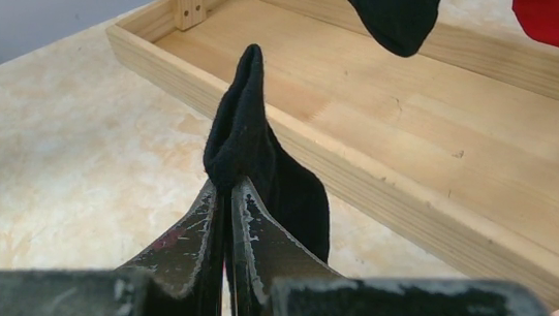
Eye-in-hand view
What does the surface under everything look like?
Cream, marble-patterned surface
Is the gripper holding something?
Yes, it has a piece of dark fabric pinched between its jaws.
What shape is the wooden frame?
It looks rectangular, with straight sides.
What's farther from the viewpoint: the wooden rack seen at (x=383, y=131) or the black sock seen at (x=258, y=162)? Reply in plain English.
The wooden rack.
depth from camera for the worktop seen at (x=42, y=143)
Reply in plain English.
Somewhere near 49.4 centimetres.
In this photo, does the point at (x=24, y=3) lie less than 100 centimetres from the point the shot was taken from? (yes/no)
Yes
